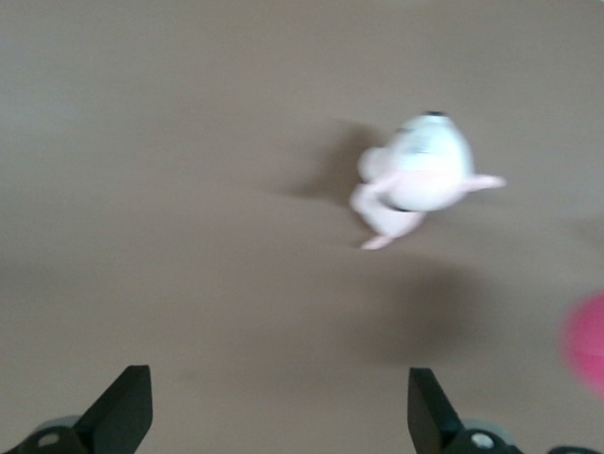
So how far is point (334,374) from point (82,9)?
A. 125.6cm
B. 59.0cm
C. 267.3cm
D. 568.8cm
B. 59.0cm
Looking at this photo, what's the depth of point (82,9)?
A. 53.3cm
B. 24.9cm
A. 53.3cm
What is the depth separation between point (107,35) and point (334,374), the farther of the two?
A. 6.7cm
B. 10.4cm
B. 10.4cm
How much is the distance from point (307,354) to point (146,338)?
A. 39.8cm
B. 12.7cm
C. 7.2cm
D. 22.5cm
D. 22.5cm
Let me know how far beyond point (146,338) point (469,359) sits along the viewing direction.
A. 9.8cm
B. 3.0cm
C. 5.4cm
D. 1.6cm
A. 9.8cm
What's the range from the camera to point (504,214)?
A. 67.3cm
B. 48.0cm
A. 67.3cm
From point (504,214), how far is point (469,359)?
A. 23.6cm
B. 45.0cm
A. 23.6cm
